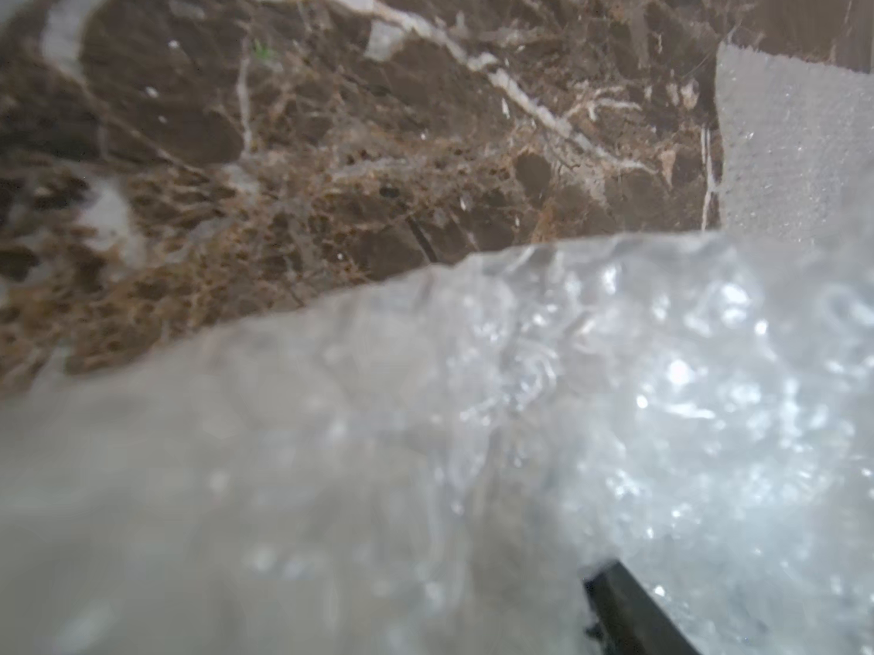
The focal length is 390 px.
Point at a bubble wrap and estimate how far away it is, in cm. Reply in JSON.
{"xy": [811, 120], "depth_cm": 24.7}
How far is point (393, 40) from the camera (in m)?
0.103
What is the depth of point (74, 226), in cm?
7.2
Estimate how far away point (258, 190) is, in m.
0.088
